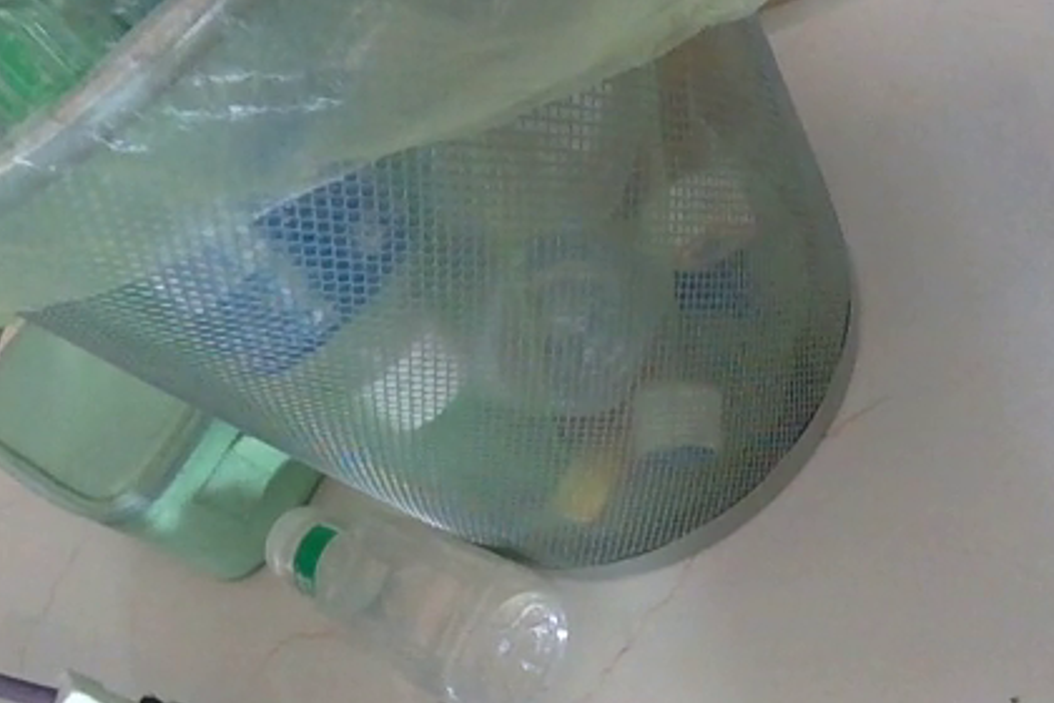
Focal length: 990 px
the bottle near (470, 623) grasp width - 0.051 meters.
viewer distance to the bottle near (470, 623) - 0.353 meters.
